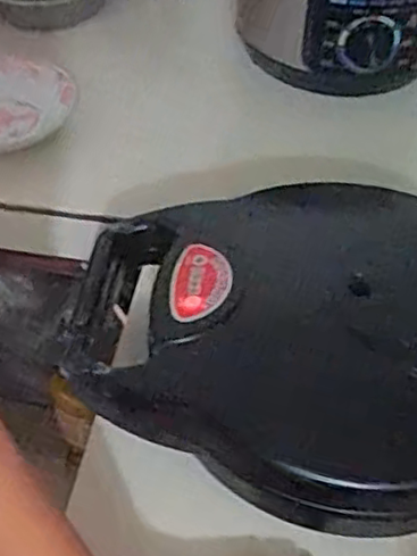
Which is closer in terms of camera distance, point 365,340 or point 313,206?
point 365,340

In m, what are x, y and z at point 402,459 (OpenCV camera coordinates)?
(0.122, 0.114, 0.465)

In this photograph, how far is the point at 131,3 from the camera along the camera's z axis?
105.7 cm

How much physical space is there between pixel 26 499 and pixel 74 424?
0.434 ft

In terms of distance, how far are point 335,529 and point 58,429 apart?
0.21 metres

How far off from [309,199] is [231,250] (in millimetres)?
109

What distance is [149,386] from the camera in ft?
1.65

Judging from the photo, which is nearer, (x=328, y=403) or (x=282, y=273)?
(x=328, y=403)

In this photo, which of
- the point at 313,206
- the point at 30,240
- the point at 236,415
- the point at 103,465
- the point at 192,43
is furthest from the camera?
the point at 192,43

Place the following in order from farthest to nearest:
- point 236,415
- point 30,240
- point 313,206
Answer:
point 30,240, point 313,206, point 236,415

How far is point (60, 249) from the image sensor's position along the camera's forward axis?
0.78m

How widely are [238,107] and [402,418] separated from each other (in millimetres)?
607

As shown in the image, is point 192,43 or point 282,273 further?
point 192,43

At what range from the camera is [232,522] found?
0.53 meters

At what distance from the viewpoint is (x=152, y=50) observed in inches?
41.44

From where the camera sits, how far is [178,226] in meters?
0.60

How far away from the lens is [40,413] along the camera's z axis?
53.9cm

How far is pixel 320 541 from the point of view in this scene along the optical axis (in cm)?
51.5

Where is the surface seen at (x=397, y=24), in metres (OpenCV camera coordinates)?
(0.201, -0.270, 0.801)

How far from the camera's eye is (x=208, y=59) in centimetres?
102.5

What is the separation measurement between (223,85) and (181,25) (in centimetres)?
12.6

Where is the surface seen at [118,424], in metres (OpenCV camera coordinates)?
(-0.066, 0.107, 0.537)

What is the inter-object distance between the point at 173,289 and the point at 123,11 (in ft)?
2.09
